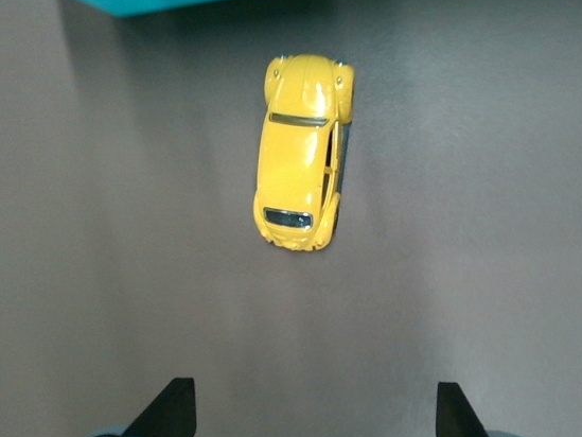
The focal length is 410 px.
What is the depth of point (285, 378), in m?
0.264
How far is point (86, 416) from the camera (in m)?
0.281
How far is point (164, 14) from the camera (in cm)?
23.4
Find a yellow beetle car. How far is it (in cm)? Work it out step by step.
Location: (307, 88)
Edge pixels: (294, 250), (312, 55)
Span in the image = sqrt((312 - 294)^2 + (250 - 55)^2) = 196 px
Physical span: about 10.4 cm
Distance from the camera = focal length * physical span / span in the image = 410 * 10.4 / 196 = 21.8 cm
